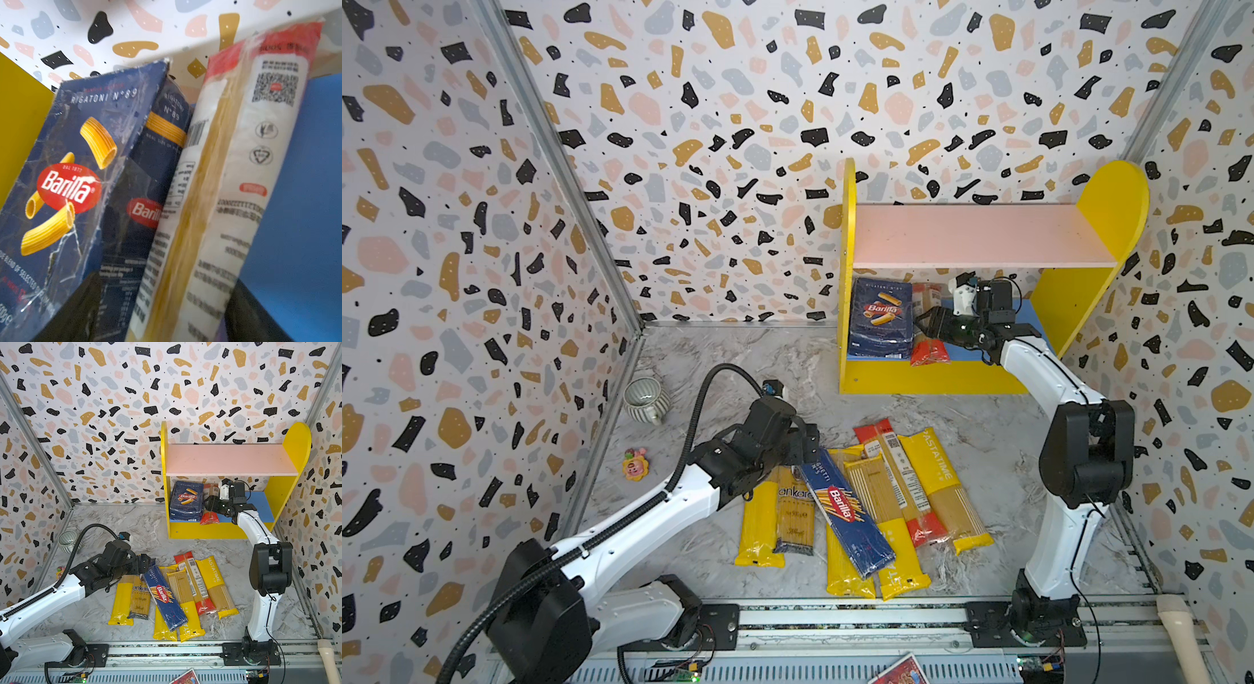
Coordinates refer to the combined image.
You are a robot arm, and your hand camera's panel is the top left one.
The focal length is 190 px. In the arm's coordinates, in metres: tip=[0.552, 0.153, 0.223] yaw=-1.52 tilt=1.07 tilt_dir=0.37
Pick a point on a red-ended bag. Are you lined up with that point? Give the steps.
Red-ended bag: at (232, 177)
Going straight down, the gripper lands at: (170, 280)
Gap right in the image ≈ 0.042 m
Gap up in the image ≈ 0.044 m
Image right, in the arm's axes = (cos(yaw), sin(yaw)) = (cos(-1.52), sin(-1.52)) = (0.051, -0.999)
Image up, in the arm's axes = (-sin(yaw), cos(yaw)) = (0.999, 0.051)
Move = gap right · image right + gap up · image up = 0.042 · (0.051, -0.999) + 0.044 · (0.999, 0.051) = (0.046, -0.040) m
Goal = tip + move = (0.552, 0.153) + (0.046, -0.040) = (0.598, 0.113) m
Length of the move = √(0.046² + (-0.040)²) = 0.061 m
Lined up (within 0.02 m)? 0.061 ≥ 0.02, so no
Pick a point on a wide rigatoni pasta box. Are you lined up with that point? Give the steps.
Wide rigatoni pasta box: at (57, 189)
Going straight down, the gripper lands at: (170, 280)
Gap right in the image ≈ -0.086 m
Gap up in the image ≈ 0.060 m
Image right, in the arm's axes = (cos(yaw), sin(yaw)) = (cos(-1.52), sin(-1.52)) = (0.051, -0.999)
Image up, in the arm's axes = (-sin(yaw), cos(yaw)) = (0.999, 0.051)
Move = gap right · image right + gap up · image up = -0.086 · (0.051, -0.999) + 0.060 · (0.999, 0.051) = (0.056, 0.089) m
Goal = tip + move = (0.552, 0.153) + (0.056, 0.089) = (0.608, 0.242) m
Length of the move = √(0.056² + 0.089²) = 0.105 m
Lined up (within 0.02 m)? 0.105 ≥ 0.02, so no
